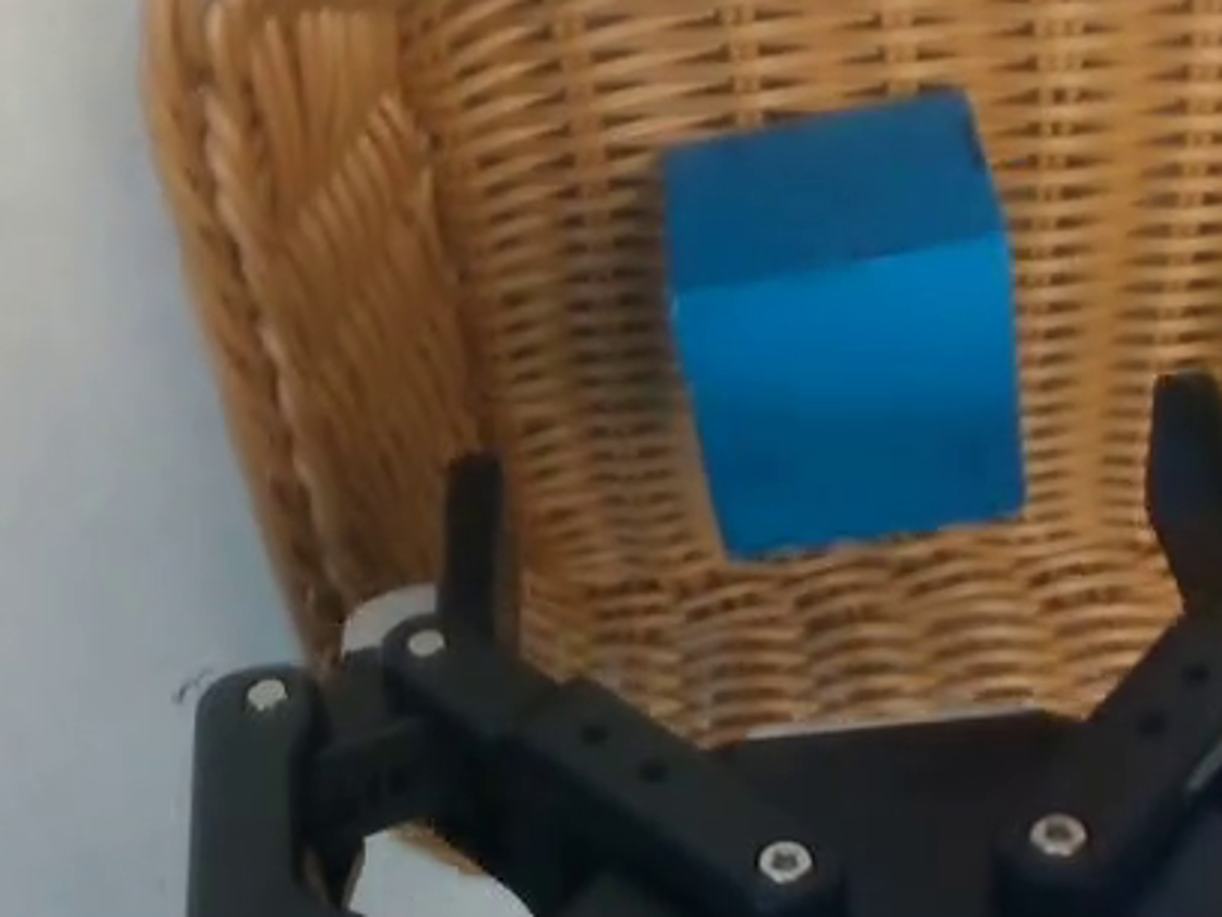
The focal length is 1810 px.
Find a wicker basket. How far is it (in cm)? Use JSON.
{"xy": [405, 142], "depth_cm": 29.6}
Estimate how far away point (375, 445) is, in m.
0.303
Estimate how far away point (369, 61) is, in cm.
27.8
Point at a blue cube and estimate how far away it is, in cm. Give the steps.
Pixel: (837, 241)
Opposite edges: (807, 121), (890, 536)
Apparent size = sqrt((890 - 807)^2 + (536 - 121)^2) = 423 px
Physical size: about 6.7 cm
Depth = focal length * physical size / apparent size = 1810 * 6.7 / 423 = 28.7 cm
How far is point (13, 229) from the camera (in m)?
0.327
